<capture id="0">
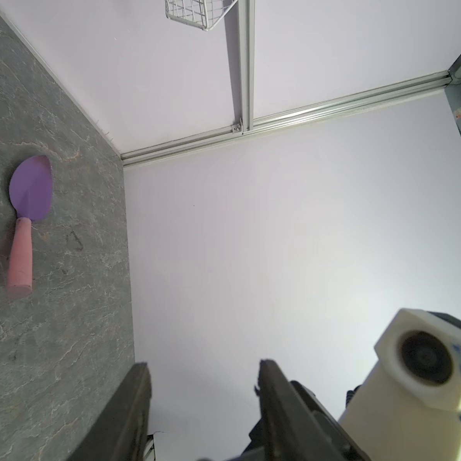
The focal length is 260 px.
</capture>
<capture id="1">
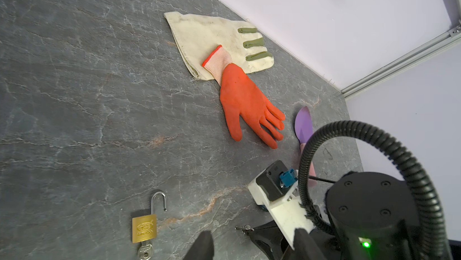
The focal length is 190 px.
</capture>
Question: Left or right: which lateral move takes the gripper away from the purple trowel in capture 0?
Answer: Right.

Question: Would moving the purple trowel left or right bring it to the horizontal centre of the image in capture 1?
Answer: Left.

